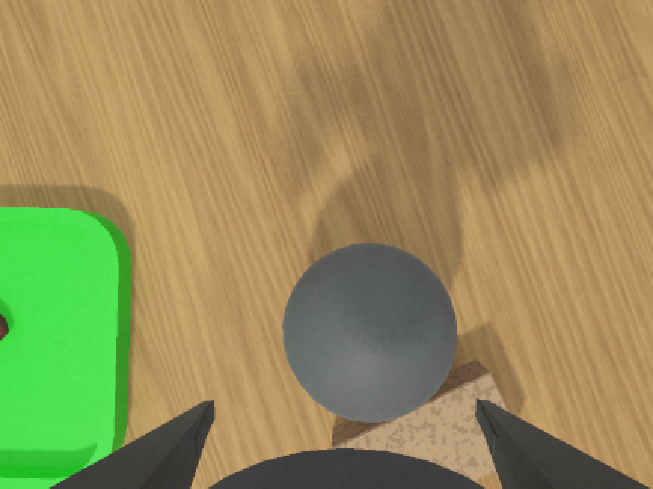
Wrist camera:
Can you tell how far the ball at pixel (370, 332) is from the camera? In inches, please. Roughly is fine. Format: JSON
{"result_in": 7}
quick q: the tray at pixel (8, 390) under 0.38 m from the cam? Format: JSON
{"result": true}
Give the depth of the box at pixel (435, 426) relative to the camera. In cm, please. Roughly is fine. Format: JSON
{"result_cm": 21}
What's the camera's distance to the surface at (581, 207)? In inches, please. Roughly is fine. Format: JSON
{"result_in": 9}
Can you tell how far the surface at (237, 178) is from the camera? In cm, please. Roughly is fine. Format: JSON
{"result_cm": 24}
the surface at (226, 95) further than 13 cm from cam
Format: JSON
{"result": true}
